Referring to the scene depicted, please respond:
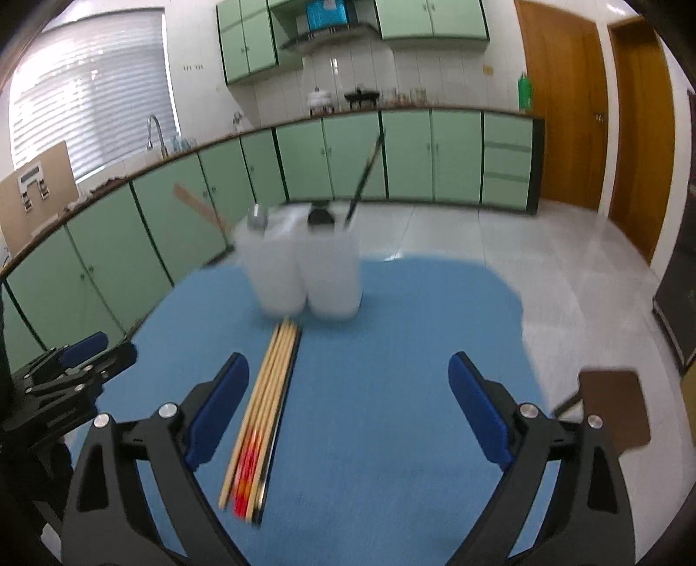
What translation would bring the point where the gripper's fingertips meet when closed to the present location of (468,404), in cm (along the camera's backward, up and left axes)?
(4.7, -0.7, -4.2)

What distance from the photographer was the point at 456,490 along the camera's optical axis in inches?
5.99

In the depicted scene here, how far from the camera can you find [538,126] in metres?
1.19

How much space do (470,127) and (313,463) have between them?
191.6 centimetres

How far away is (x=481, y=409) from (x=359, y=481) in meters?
0.16

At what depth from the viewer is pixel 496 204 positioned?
167.5 centimetres

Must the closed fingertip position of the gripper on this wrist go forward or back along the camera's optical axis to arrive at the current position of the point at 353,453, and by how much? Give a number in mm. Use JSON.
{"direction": "forward", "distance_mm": 66}

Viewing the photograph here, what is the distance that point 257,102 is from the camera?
2.23 metres

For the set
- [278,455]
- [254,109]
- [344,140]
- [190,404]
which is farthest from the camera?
[254,109]

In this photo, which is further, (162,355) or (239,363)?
(162,355)

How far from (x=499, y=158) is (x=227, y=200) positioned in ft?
6.15

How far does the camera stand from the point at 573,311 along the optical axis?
86.4 cm

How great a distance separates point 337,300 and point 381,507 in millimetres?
234

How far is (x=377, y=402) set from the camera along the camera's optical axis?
0.23m

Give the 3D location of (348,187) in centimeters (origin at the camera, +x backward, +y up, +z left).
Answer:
(-204.1, 78.1, 0.9)

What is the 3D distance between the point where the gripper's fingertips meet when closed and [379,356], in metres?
0.16

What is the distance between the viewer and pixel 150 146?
116.2cm

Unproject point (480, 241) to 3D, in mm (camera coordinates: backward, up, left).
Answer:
(-1409, 254, -761)

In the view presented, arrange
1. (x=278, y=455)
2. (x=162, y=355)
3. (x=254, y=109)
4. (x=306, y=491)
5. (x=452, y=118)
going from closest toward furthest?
(x=306, y=491) < (x=278, y=455) < (x=162, y=355) < (x=452, y=118) < (x=254, y=109)

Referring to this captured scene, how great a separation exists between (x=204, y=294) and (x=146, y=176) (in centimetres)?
116.7

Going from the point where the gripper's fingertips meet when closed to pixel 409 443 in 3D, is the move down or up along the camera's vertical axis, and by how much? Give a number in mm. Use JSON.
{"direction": "down", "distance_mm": 100}

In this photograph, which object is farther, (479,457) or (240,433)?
(240,433)

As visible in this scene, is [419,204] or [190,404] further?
[419,204]

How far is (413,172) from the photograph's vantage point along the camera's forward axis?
1780mm

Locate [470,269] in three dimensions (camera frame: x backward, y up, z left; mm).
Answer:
(-388, 25, -188)

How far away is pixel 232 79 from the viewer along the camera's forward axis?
174.2cm

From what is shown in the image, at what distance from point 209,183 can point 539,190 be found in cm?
222.9
